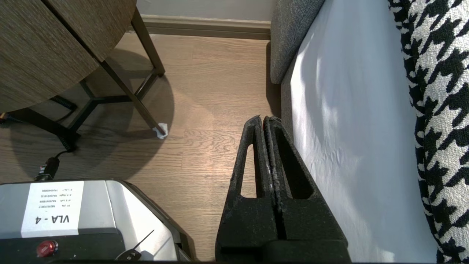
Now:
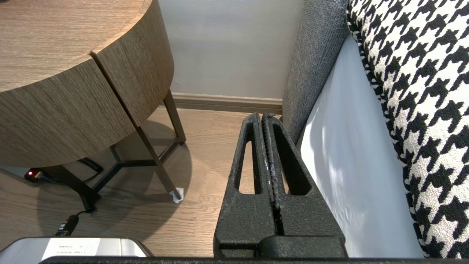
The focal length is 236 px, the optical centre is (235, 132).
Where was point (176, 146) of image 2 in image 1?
[154, 78]
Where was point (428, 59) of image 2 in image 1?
out of view
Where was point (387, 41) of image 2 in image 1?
out of view
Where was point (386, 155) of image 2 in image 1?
[396, 98]
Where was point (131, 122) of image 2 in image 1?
[92, 57]
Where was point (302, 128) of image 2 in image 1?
[293, 58]
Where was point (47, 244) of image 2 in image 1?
[29, 188]
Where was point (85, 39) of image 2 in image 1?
out of view
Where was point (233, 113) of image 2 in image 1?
[215, 39]
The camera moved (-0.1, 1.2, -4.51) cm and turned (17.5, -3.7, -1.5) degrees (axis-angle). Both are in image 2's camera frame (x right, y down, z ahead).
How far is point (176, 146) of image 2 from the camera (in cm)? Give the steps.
In image 1: (154, 78)
Lens distortion: small
With the camera's turn undone = (154, 78) rotated by (-17.5, 3.7, 1.5) degrees = (173, 150)
Parallax in y = 150 - 146 = 4 px, too small to triangulate
Estimated depth: about 97.4 cm
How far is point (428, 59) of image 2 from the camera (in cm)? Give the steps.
In image 1: out of view, so can't triangulate
Estimated depth: about 21.4 cm
